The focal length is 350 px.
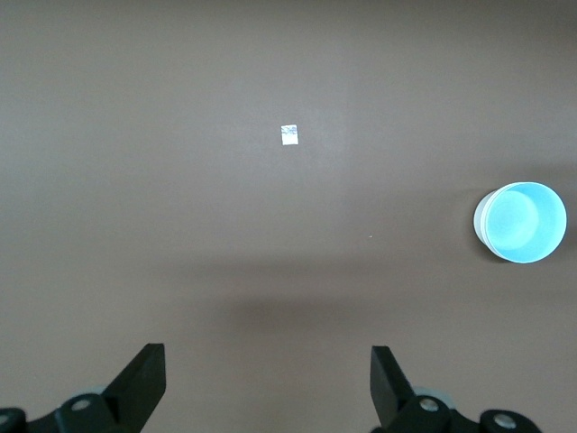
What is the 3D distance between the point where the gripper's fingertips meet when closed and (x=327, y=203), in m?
0.410

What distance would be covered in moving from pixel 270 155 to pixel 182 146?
0.460 feet

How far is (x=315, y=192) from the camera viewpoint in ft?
1.827

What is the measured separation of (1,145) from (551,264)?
907 mm

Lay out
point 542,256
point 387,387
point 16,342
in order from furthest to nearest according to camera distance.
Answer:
1. point 16,342
2. point 542,256
3. point 387,387

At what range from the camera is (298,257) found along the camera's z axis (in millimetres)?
566

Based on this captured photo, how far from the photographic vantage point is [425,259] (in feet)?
1.858

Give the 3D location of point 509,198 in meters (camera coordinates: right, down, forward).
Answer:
(0.346, -0.034, 0.550)

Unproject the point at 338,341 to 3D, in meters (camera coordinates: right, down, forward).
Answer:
(0.078, 0.200, 0.577)

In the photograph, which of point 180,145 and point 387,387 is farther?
point 180,145

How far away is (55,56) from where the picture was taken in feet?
1.768

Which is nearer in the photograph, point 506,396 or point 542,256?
point 542,256

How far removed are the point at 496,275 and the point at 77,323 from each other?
0.697 metres

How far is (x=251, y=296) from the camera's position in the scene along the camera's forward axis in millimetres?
571

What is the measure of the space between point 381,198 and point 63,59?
54.4cm

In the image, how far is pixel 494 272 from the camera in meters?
0.568

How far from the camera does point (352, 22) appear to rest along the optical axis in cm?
53.4

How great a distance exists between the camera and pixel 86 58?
0.539 m

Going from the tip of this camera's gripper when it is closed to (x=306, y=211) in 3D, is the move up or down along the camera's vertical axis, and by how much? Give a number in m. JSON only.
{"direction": "up", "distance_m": 0.076}

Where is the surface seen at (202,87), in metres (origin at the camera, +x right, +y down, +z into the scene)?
(-0.139, -0.207, 0.543)

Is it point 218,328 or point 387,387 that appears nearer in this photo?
point 387,387

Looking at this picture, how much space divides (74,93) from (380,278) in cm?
56.9

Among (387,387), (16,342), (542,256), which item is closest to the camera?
(387,387)

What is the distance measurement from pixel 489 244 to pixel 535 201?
103 mm

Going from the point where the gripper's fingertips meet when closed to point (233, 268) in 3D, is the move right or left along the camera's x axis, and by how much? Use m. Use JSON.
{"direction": "left", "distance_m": 0.083}

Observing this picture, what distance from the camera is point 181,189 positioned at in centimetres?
55.6

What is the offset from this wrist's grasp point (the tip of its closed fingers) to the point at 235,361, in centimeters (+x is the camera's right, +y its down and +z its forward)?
(-8.2, 17.2, 41.6)
